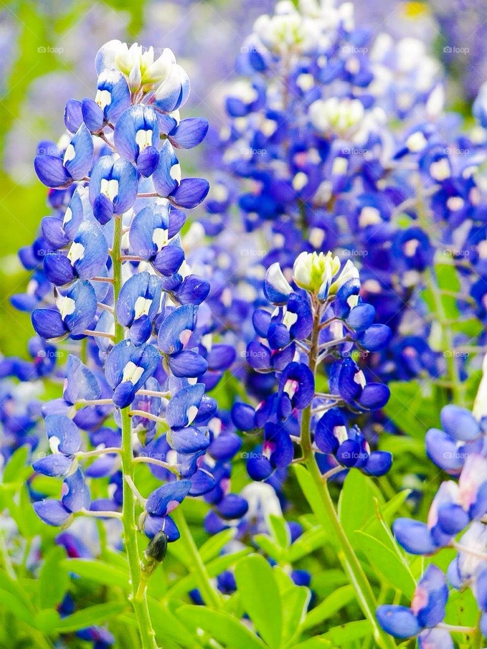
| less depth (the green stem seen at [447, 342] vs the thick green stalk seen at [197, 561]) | thick green stalk |
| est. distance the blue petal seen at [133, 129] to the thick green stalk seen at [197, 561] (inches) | 4 |
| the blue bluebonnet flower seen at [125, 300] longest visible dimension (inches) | 5 |
